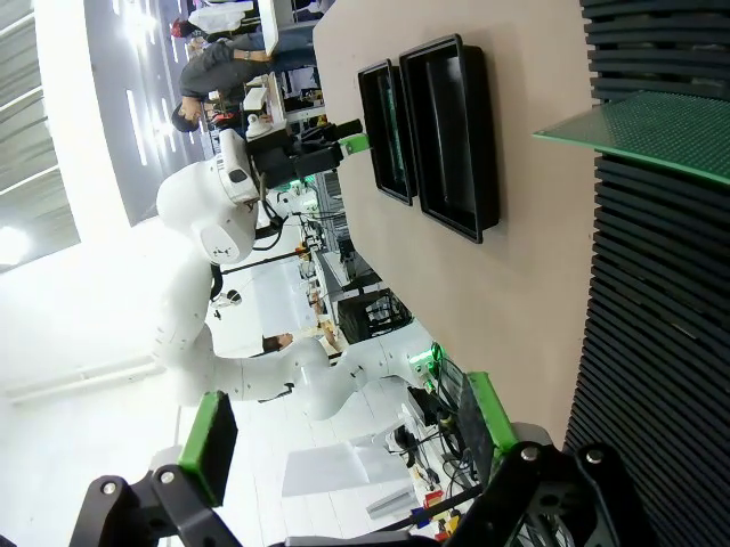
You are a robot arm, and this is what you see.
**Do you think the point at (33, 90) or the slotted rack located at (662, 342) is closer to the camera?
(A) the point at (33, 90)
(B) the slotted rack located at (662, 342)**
(B)

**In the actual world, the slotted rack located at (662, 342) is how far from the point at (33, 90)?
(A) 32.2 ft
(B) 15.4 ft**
(B)

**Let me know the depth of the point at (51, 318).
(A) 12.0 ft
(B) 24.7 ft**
(A)

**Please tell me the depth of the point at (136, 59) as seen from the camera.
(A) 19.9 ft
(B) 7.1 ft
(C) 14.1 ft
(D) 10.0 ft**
(C)

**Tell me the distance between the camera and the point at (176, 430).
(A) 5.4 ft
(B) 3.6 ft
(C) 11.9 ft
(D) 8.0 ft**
(C)

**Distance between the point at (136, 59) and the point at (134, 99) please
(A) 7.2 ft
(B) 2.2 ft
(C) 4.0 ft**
(B)

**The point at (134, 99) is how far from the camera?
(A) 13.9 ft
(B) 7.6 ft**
(A)

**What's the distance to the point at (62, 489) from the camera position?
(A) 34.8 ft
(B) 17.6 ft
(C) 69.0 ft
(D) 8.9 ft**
(D)

